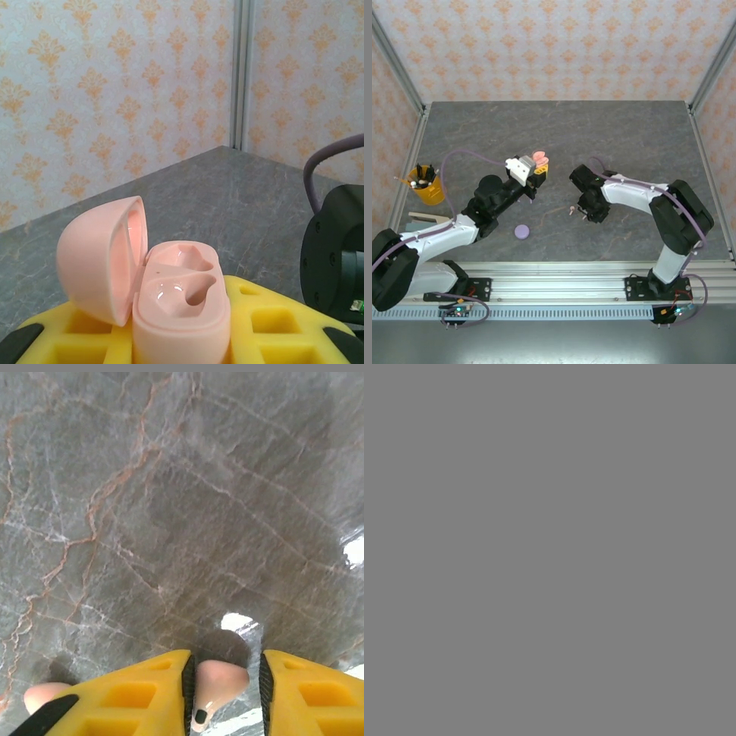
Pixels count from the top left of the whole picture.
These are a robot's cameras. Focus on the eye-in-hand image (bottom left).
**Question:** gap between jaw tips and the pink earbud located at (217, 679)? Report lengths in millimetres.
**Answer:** 8

